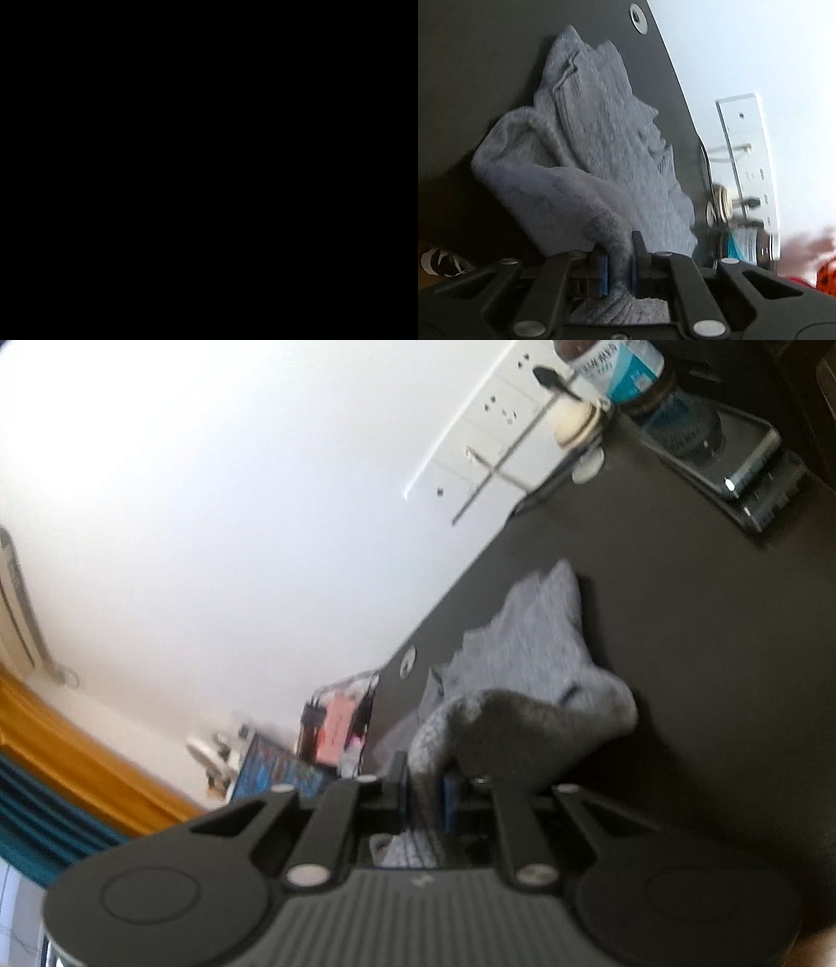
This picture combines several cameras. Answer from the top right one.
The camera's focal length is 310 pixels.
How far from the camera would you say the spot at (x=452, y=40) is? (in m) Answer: 0.191 m
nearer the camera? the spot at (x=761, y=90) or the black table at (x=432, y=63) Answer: the black table at (x=432, y=63)
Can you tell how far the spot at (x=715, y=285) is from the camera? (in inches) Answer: 3.5 in
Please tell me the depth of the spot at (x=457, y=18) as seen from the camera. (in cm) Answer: 19.3 cm
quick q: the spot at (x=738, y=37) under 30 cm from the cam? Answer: no
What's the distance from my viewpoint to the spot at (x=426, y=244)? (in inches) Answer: 6.4 in
